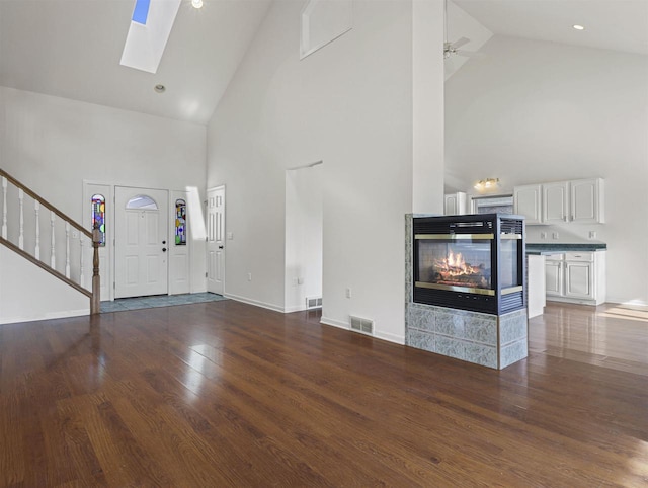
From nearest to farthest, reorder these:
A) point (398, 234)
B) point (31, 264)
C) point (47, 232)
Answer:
point (398, 234)
point (31, 264)
point (47, 232)

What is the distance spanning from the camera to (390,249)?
4203 mm

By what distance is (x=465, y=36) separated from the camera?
22.4 ft

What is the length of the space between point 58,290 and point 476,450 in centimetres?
562

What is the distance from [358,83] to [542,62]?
4.10m

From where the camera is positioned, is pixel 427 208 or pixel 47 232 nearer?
pixel 427 208

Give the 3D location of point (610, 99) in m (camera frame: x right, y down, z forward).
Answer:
(4.46, -2.25, 6.15)

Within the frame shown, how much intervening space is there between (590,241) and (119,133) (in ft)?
27.9

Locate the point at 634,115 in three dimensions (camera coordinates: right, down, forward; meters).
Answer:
(4.70, -1.94, 5.97)

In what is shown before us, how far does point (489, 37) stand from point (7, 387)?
26.9 ft

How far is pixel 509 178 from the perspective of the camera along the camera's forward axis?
25.7 ft

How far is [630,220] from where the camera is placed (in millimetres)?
6297

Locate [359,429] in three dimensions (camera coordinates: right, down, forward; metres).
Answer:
(0.20, 1.06, 2.24)

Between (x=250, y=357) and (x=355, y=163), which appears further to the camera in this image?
(x=355, y=163)

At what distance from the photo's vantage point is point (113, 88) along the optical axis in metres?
6.71

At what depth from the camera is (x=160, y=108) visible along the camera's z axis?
7371 mm

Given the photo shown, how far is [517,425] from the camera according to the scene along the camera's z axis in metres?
2.28

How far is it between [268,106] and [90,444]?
5.21 metres

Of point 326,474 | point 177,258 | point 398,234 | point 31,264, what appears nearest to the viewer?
point 326,474

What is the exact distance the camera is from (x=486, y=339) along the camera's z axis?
339cm

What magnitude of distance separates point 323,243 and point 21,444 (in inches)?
140

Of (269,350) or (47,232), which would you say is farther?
(47,232)

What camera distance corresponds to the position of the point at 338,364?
134 inches
